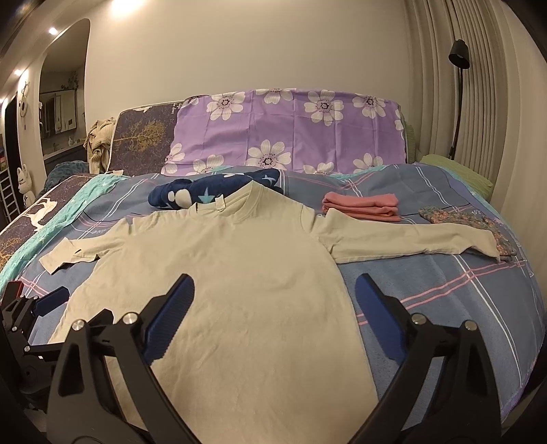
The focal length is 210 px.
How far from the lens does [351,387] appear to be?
0.147m

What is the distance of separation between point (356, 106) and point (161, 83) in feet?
4.393

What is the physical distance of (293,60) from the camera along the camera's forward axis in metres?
1.096

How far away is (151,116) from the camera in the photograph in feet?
3.606

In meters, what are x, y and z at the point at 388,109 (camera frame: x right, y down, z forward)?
(0.744, -0.696, 1.100)

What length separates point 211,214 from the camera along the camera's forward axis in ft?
1.554

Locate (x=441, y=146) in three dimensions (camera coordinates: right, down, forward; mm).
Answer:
(1115, -466, 1008)

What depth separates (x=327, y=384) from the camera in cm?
15.4

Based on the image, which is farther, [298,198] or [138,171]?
[138,171]

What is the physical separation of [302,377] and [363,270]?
0.637 ft

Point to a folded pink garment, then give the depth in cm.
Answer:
(362, 205), 46.5 cm

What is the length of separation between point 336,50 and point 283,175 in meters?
1.085

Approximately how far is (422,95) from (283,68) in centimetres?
103.4

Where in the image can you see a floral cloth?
(479, 222)

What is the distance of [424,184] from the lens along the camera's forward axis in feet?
2.219

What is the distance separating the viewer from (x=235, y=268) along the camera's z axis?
0.314 m

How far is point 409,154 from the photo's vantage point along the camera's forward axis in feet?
3.748

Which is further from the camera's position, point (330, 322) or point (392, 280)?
point (392, 280)

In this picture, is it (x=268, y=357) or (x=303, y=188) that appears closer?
(x=268, y=357)
